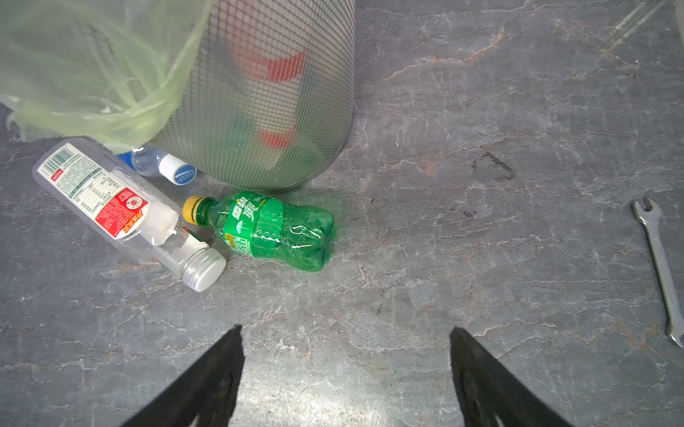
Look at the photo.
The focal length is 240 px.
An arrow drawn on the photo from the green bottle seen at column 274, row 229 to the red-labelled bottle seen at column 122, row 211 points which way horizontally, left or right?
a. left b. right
a. left
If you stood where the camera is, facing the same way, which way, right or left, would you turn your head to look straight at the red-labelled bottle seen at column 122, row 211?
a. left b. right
a. left
